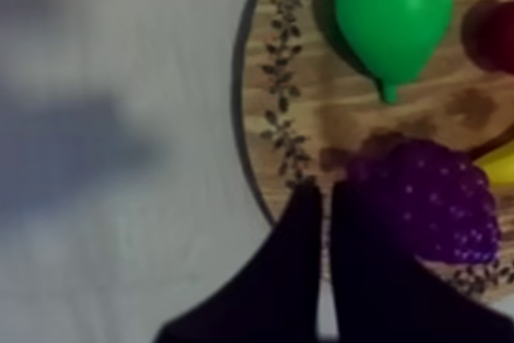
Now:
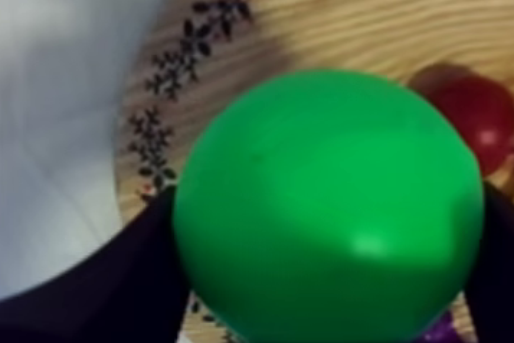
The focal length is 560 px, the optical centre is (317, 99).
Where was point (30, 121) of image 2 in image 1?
out of view
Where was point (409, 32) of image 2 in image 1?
out of view
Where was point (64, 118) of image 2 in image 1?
out of view
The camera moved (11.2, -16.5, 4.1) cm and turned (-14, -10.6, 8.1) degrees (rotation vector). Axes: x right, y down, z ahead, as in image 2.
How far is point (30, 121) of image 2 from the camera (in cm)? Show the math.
Match in image 1: out of view, so can't triangulate
Depth by eye ~ 26.7 cm
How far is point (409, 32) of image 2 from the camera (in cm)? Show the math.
Match in image 1: out of view, so can't triangulate
Depth by eye ~ 27.9 cm
